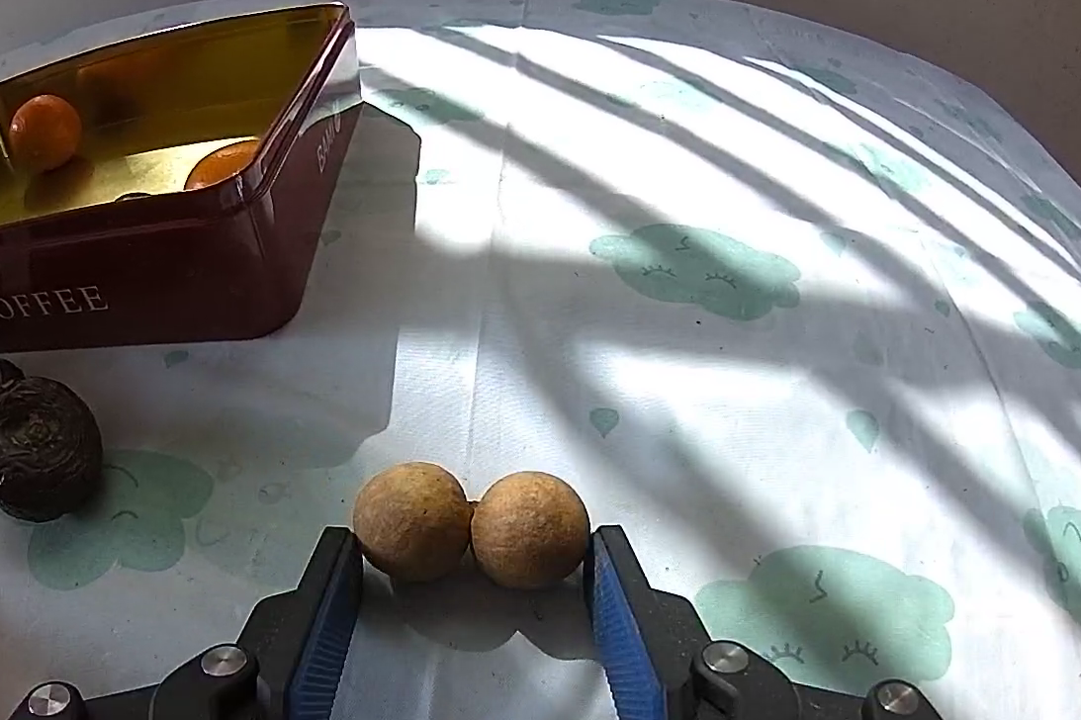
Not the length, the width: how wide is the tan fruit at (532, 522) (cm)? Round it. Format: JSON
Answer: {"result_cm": 2}
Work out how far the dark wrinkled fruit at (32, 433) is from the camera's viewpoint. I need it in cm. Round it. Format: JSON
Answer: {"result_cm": 12}
